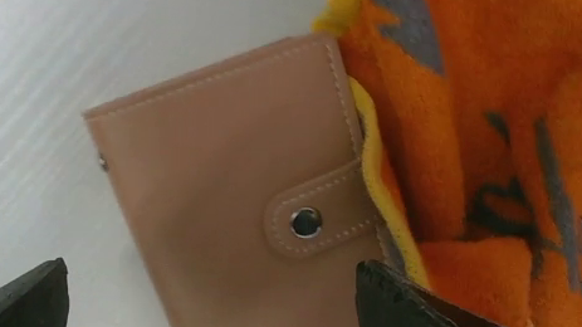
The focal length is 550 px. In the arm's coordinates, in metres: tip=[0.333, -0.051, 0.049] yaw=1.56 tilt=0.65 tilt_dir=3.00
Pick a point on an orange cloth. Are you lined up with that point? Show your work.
Orange cloth: at (541, 94)
Going straight down, the gripper lands at: (204, 247)
Error right in the image: about 0.097 m
Error up in the image: about 0.047 m
Image right, in the arm's axes = (cos(yaw), sin(yaw)) = (cos(1.56), sin(1.56)) = (0.011, 1.000)
Image up, in the arm's axes = (-sin(yaw), cos(yaw)) = (-1.000, 0.011)
Move = error right * image right + error up * image up = 0.097 * (0.011, 1.000) + 0.047 * (-1.000, 0.011) = (-0.046, 0.098) m
Target = tip + move = (0.333, -0.051) + (-0.046, 0.098) = (0.287, 0.047) m
Length of the move = sqrt((-0.046)^2 + 0.098^2) = 0.108 m
Lined up (within 0.02 m)? 0.108 >= 0.02, so no
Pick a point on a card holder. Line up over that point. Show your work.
Card holder: at (240, 214)
Going straight down, the gripper lands at: (204, 247)
Error right in the image: about 0.011 m
Error up in the image: about 0.010 m
Image right, in the arm's axes = (cos(yaw), sin(yaw)) = (cos(1.56), sin(1.56)) = (0.011, 1.000)
Image up, in the arm's axes = (-sin(yaw), cos(yaw)) = (-1.000, 0.011)
Move = error right * image right + error up * image up = 0.011 * (0.011, 1.000) + 0.010 * (-1.000, 0.011) = (-0.010, 0.011) m
Target = tip + move = (0.333, -0.051) + (-0.010, 0.011) = (0.323, -0.040) m
Length of the move = sqrt((-0.010)^2 + 0.011^2) = 0.015 m
Lined up before moving (within 0.02 m)? 0.015 < 0.02, so yes
